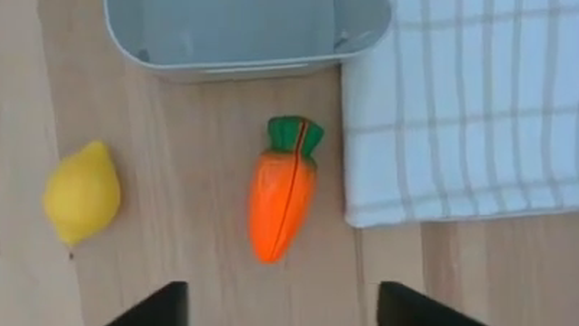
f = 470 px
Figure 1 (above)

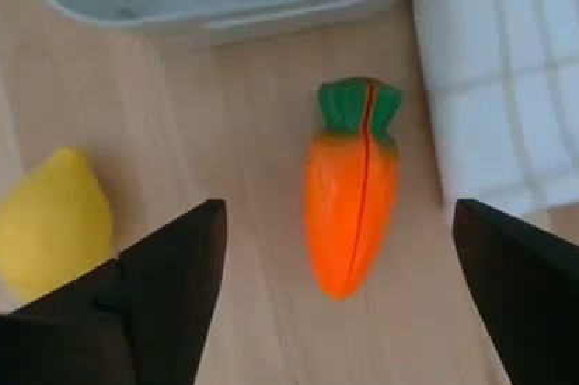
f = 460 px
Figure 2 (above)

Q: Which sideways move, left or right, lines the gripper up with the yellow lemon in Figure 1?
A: left
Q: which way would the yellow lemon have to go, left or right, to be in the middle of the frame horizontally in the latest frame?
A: right
